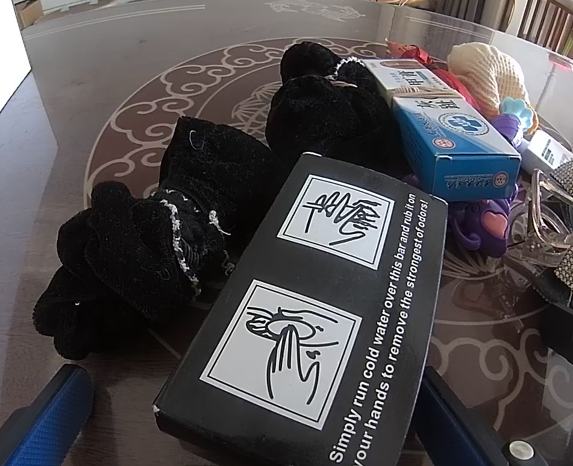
sensor-to-surface at (540, 383) distance = 4.7 inches
sensor-to-surface at (499, 260) distance = 6.2 inches
sensor-to-surface at (91, 384) distance = 3.9 inches
sensor-to-surface at (296, 29) distance = 13.4 inches
